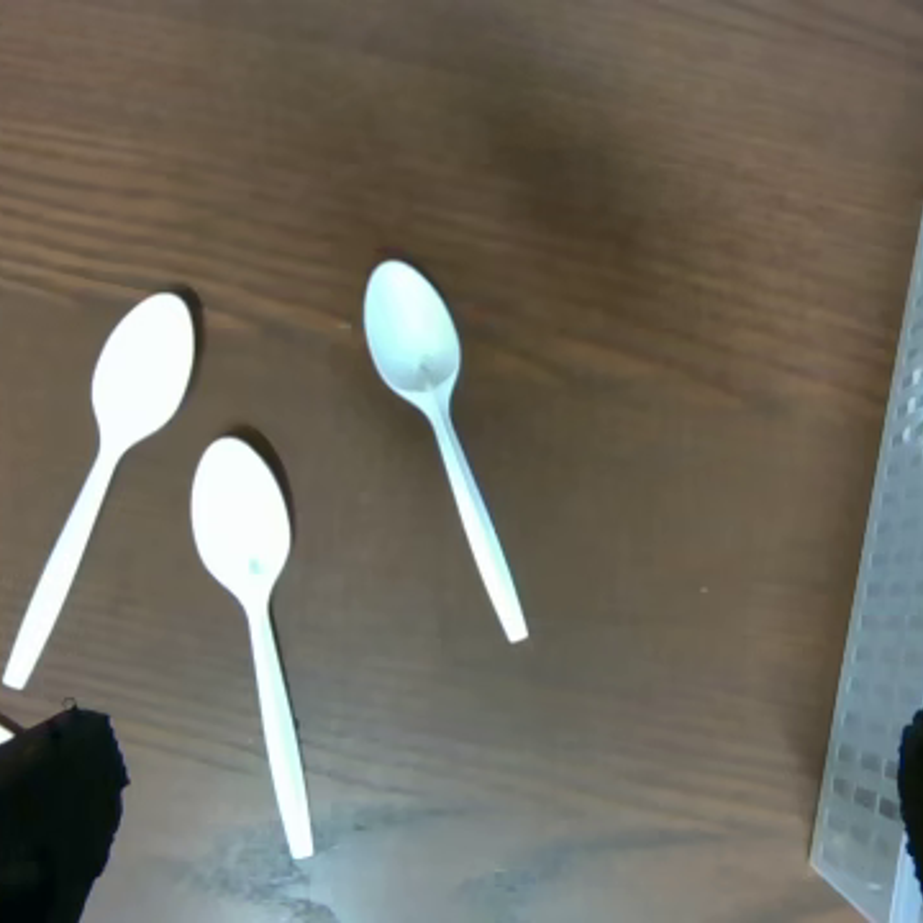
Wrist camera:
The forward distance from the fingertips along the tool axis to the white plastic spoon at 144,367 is 0.257 m.
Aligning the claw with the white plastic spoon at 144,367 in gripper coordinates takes 0.149 m left and 0.044 m down.
